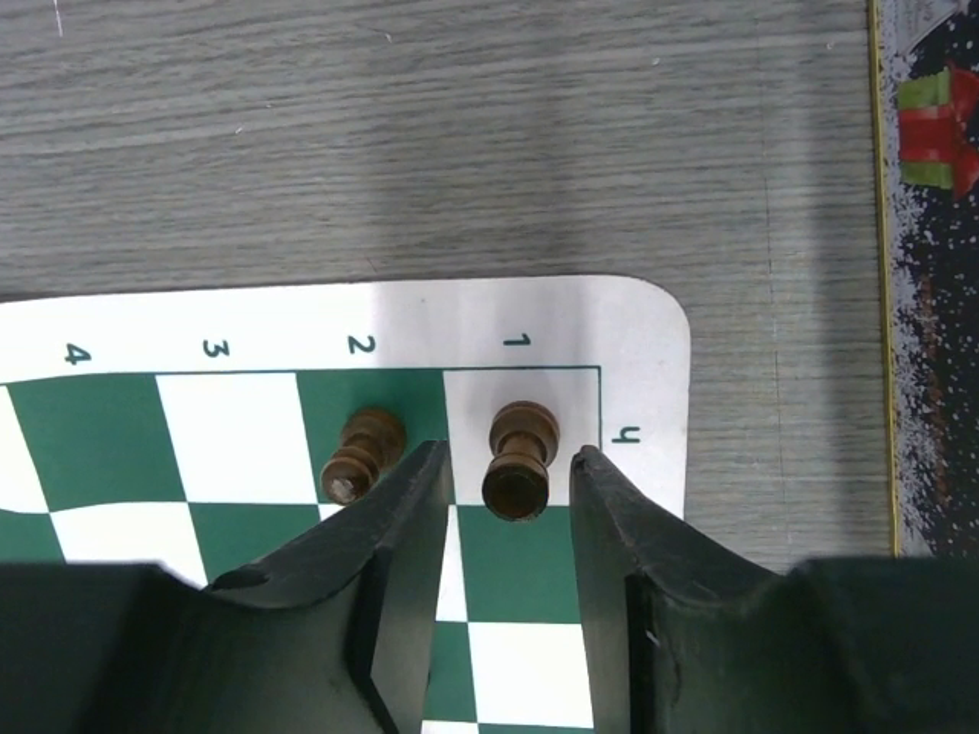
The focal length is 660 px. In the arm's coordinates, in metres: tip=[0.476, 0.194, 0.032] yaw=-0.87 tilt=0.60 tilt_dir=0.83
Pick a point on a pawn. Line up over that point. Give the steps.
Pawn: pixel (523, 427)
Where the gripper would land: (504, 455)
Gap right in the picture ≈ 0.005 m
Gap up in the picture ≈ 0.005 m
Picture right, in the arm's axes = (cos(yaw), sin(yaw)) = (cos(-0.87), sin(-0.87)) = (0.645, -0.764)
Picture up, in the arm's axes = (-sin(yaw), cos(yaw)) = (0.764, 0.645)
Move = gap right * picture right + gap up * picture up = 0.005 * (0.645, -0.764) + 0.005 * (0.764, 0.645) = (0.007, -0.001) m
Target = tip + move = (0.476, 0.194) + (0.007, -0.001) = (0.483, 0.193) m
Distance to move = sqrt(0.007^2 + (-0.001)^2) = 0.007 m
Lined up before moving (within 0.02 m)? 0.007 < 0.02, so yes
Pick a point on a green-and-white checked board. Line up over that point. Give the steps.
Green-and-white checked board: pixel (109, 427)
Where the gripper would land: (504, 455)
Gap right in the picture ≈ -0.106 m
Gap up in the picture ≈ -0.001 m
Picture right, in the arm's axes = (cos(yaw), sin(yaw)) = (cos(-0.87), sin(-0.87)) = (0.645, -0.764)
Picture up, in the arm's axes = (-sin(yaw), cos(yaw)) = (0.764, 0.645)
Move = gap right * picture right + gap up * picture up = -0.106 * (0.645, -0.764) + (-0.001) * (0.764, 0.645) = (-0.069, 0.080) m
Target = tip + move = (0.476, 0.194) + (-0.069, 0.080) = (0.407, 0.274) m
Distance to move = sqrt((-0.069)^2 + 0.080^2) = 0.106 m
Lined up before moving (within 0.02 m)? 0.106 >= 0.02, so no
